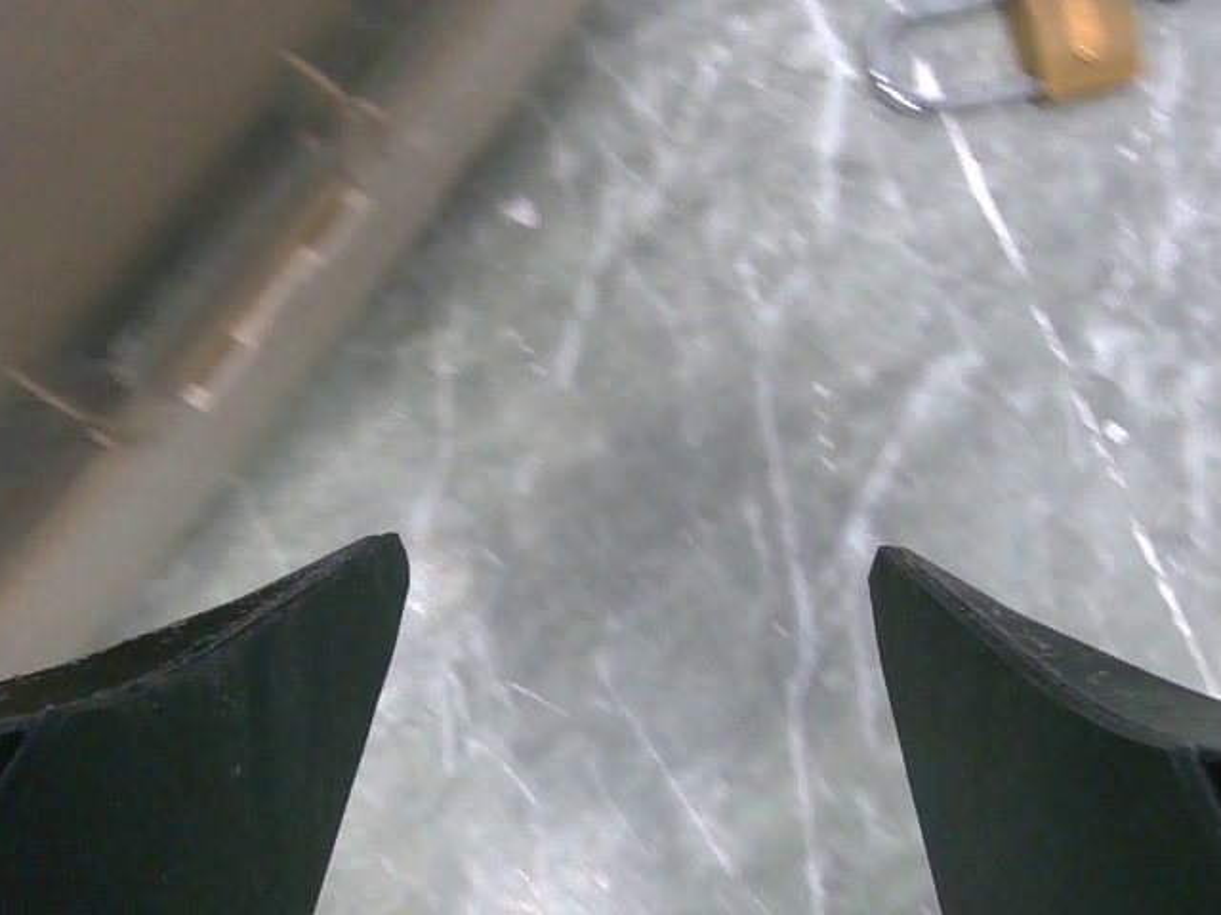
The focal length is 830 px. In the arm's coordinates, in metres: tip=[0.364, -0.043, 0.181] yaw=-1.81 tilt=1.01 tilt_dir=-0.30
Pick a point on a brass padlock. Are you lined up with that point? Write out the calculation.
Brass padlock: at (1078, 37)
Going straight down, the gripper lands at: (606, 561)
Gap right in the picture ≈ 0.189 m
Gap up in the picture ≈ 0.219 m
Picture right, in the arm's axes = (cos(yaw), sin(yaw)) = (cos(-1.81), sin(-1.81)) = (-0.237, -0.972)
Picture up, in the arm's axes = (-sin(yaw), cos(yaw)) = (0.972, -0.237)
Move = gap right × picture right + gap up × picture up = 0.189 × (-0.237, -0.972) + 0.219 × (0.972, -0.237) = (0.168, -0.236) m
Target = tip + move = (0.364, -0.043) + (0.168, -0.236) = (0.532, -0.279) m
Length of the move = √(0.168² + (-0.236)²) = 0.290 m
Lined up (within 0.02 m)? 0.290 ≥ 0.02, so no
